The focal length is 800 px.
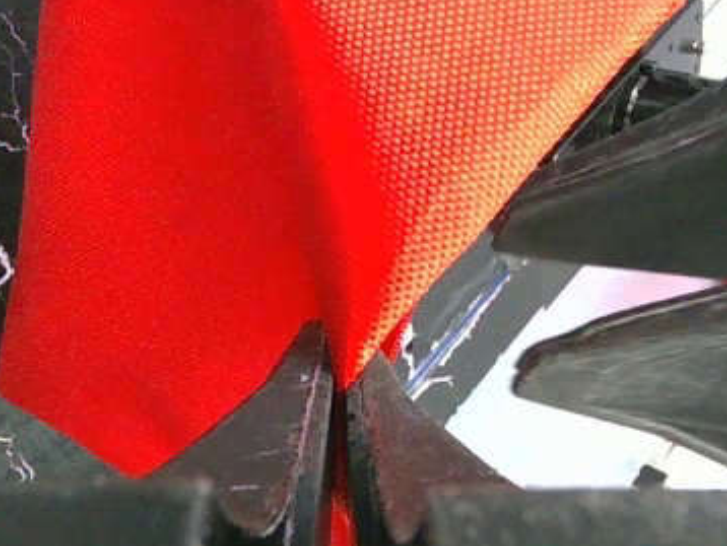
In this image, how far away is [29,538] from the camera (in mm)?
32

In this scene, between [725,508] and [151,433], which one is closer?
[725,508]

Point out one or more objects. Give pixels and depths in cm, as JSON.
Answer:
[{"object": "fabric", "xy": [283, 94], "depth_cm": 12.7}]

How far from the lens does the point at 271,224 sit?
143 millimetres

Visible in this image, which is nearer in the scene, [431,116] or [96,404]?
[431,116]

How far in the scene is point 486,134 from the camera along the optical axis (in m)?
0.110

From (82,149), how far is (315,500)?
122 millimetres

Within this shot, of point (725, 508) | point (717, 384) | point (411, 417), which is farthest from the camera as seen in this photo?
point (717, 384)

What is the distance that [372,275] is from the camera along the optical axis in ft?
0.363

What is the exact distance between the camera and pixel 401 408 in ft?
0.333

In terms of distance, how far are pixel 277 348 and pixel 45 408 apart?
0.103 metres

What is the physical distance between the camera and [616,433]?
733 mm

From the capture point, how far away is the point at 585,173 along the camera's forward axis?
150 mm

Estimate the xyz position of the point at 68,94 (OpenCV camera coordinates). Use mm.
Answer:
(-63, -38, 166)

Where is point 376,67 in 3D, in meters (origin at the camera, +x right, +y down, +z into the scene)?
(0.002, -0.029, 0.113)

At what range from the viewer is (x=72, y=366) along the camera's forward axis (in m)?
0.200

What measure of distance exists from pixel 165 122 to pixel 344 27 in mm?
54
